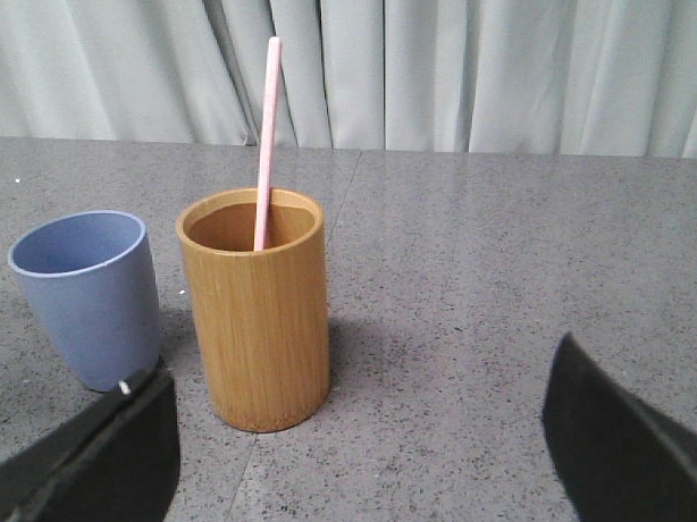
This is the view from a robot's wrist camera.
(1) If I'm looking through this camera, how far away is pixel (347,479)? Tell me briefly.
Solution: The camera is 31.9 centimeters from pixel (347,479).
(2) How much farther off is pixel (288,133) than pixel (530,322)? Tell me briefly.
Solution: Looks like 31.9 centimeters.
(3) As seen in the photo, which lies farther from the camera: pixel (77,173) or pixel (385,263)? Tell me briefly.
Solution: pixel (77,173)
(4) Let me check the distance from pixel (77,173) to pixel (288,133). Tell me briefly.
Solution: That's roughly 27.0 centimeters.
